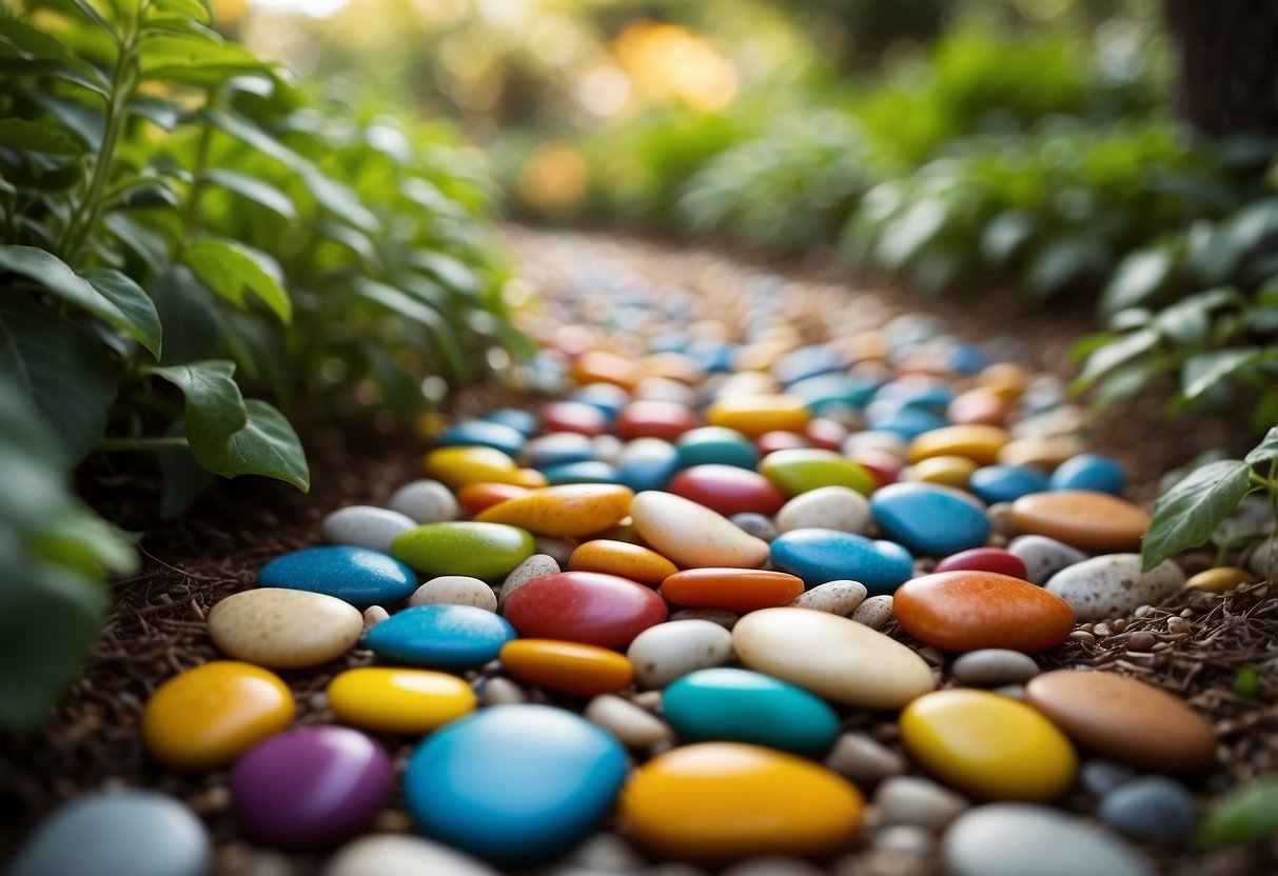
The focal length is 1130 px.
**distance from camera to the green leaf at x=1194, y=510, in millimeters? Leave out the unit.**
381

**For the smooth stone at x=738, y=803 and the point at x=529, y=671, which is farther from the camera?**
point at x=529, y=671

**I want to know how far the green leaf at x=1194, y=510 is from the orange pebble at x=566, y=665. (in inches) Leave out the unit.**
8.6

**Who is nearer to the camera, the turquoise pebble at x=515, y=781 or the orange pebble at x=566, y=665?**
turquoise pebble

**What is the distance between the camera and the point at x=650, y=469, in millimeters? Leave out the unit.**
530

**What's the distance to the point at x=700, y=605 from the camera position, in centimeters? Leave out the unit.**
40.2

